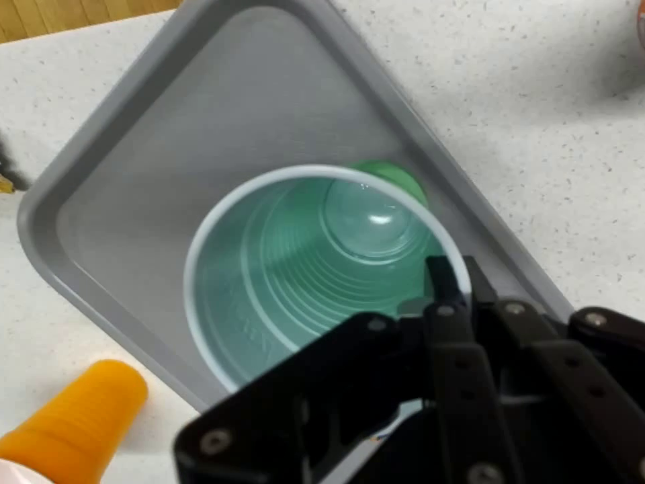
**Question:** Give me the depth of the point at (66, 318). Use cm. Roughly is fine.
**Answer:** That's 44 centimeters.

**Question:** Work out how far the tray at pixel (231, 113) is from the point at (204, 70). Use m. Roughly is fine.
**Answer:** It comes to 0.03 meters.

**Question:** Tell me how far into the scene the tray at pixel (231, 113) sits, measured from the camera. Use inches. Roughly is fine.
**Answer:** The camera is 13 inches from the tray at pixel (231, 113).

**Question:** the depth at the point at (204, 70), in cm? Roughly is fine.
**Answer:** About 31 centimeters from the camera.

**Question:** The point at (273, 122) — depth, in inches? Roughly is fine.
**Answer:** 12 inches or so.

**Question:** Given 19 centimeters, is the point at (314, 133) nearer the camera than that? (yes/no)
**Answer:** no

